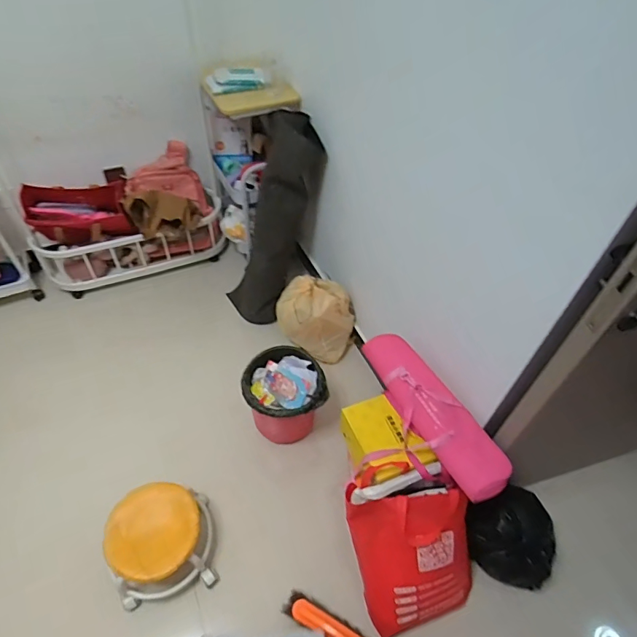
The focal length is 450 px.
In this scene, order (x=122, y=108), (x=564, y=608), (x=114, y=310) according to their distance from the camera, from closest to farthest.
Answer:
(x=564, y=608) → (x=122, y=108) → (x=114, y=310)

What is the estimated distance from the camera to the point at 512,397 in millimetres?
1114

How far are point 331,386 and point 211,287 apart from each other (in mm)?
880

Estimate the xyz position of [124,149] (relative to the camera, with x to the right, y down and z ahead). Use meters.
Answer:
(-0.882, -0.773, 2.036)

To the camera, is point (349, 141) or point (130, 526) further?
point (349, 141)

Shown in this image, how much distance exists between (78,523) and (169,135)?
160.8cm

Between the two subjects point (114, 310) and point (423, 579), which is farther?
point (114, 310)

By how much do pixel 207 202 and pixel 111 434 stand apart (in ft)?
3.99

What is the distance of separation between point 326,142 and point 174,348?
1161mm

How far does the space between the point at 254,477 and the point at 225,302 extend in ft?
3.18

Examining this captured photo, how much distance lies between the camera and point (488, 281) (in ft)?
3.99

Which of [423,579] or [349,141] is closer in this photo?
[423,579]

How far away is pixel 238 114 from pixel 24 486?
4.859 feet

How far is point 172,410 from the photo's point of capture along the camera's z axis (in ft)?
5.48

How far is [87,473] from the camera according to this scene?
148.5 cm

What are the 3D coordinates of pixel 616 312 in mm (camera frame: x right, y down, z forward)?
(502, -10, 751)

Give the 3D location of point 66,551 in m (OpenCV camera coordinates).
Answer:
(-0.789, 0.729, 1.399)

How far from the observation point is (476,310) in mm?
1334

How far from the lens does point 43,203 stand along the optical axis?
6.229ft

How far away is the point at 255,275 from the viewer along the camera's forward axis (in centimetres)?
192.5

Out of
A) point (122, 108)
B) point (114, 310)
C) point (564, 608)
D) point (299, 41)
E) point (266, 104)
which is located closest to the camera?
point (564, 608)

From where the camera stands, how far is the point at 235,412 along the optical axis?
168.9cm

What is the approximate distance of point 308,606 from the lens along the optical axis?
113.5cm
